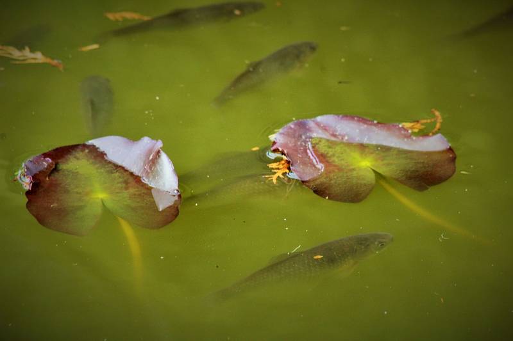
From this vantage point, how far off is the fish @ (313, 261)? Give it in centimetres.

about 75.0 cm

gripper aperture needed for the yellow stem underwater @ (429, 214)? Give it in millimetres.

about 8 mm

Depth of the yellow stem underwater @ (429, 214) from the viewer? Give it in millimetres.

about 787 mm

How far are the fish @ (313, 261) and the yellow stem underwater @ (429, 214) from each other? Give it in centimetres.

about 13.3 cm

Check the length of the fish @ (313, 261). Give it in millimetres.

about 183 mm

